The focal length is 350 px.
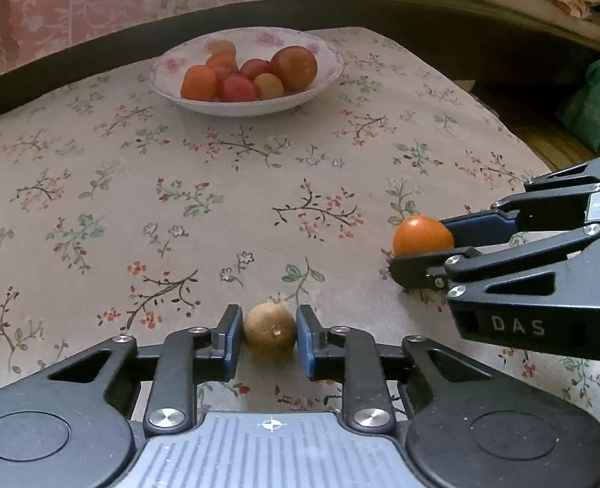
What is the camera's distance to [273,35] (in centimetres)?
34.3

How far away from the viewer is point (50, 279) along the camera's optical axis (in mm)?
175

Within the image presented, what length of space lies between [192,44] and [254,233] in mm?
259

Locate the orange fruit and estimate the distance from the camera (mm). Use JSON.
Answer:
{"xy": [422, 235], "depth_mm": 176}

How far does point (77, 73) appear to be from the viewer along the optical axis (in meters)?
0.33

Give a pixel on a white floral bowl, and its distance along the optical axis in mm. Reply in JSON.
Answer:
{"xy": [328, 55], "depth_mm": 309}

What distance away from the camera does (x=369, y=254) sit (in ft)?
0.67

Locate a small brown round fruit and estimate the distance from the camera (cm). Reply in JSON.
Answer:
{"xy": [270, 330], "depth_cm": 14.2}

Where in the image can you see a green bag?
[589,102]

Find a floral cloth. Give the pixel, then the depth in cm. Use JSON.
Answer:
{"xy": [133, 181], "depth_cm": 23.1}

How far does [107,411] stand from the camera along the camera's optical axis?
0.06m

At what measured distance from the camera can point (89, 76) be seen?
1.097 ft

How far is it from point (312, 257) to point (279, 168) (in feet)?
0.26

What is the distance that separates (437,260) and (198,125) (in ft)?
0.73

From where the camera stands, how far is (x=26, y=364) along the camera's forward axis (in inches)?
5.48

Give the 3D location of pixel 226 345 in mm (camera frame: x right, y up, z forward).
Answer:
(-24, -34, 110)

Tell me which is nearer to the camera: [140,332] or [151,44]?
[140,332]

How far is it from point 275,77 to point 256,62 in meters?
0.03

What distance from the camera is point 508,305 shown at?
3.88 inches

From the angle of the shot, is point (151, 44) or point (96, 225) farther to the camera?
point (151, 44)

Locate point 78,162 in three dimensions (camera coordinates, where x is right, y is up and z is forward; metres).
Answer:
(-0.184, 0.068, 0.244)

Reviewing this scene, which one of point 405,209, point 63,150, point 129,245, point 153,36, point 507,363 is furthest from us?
point 153,36
